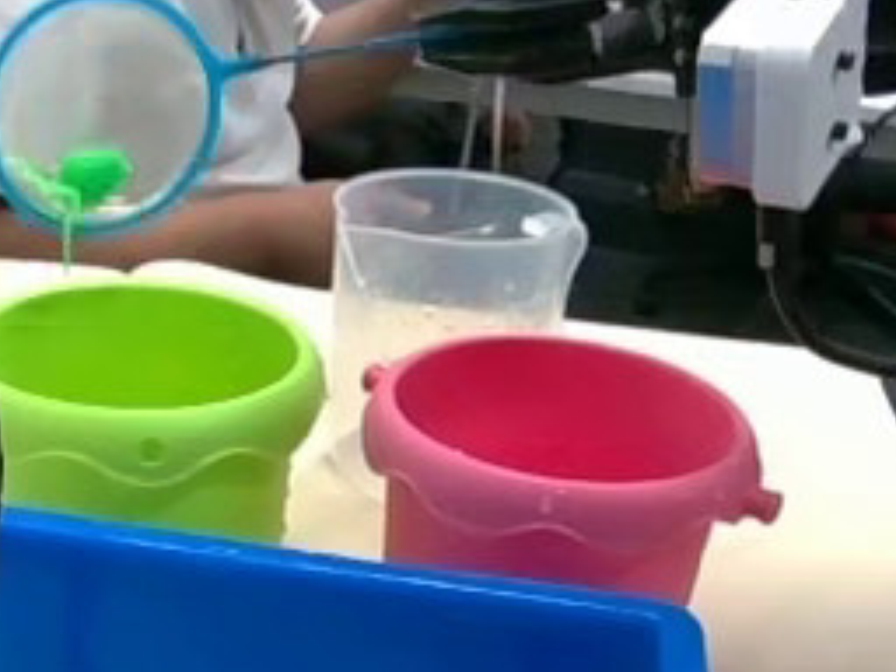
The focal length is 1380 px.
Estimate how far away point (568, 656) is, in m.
0.318
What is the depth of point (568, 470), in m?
0.431
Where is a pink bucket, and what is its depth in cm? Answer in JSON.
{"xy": [554, 421], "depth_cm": 42.7}
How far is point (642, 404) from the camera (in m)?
0.405
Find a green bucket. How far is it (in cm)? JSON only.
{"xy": [180, 432], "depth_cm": 36.6}
